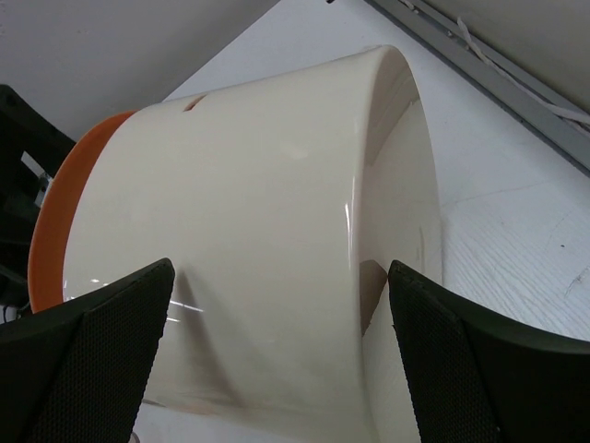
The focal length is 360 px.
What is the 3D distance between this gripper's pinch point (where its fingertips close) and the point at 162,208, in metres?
0.06

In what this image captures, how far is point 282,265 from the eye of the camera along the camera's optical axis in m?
0.12

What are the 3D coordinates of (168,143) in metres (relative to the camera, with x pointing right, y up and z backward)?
(-0.059, 0.039, -0.167)

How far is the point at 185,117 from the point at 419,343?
0.14 meters

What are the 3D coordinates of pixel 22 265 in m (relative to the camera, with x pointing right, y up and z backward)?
(-0.203, -0.028, -0.265)

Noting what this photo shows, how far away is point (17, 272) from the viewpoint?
0.863ft

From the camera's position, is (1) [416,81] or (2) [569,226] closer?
(2) [569,226]

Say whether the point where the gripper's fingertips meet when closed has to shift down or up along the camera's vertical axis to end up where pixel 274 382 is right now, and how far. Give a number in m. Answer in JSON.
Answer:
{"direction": "down", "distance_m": 0.040}

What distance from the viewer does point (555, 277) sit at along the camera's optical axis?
29.8 cm

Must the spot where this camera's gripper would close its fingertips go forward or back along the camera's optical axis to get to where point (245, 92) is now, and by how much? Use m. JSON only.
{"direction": "forward", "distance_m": 0.021}

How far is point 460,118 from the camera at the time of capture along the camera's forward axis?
1.301 ft

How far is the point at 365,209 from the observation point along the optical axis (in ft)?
0.40

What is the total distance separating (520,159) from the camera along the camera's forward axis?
1.147 ft

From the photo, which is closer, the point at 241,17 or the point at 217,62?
the point at 217,62

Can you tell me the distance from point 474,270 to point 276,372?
0.866 ft

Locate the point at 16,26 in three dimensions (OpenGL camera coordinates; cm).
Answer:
(-48.3, 34.7, -62.0)

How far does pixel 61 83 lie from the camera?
712 millimetres

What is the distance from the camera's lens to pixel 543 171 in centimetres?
33.5

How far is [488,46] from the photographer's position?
0.43 metres

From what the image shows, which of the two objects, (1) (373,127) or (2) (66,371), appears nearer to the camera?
(2) (66,371)

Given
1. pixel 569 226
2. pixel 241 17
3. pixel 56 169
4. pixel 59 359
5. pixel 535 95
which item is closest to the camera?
pixel 59 359

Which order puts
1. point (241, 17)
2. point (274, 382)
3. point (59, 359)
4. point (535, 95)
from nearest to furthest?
point (59, 359) < point (274, 382) < point (535, 95) < point (241, 17)

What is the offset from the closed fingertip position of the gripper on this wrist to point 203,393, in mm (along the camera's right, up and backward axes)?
(-33, -54, -2)

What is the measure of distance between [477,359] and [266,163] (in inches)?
3.70

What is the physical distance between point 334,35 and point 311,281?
0.54 m

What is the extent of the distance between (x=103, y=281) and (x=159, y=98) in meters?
0.75

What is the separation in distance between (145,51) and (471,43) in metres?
0.60
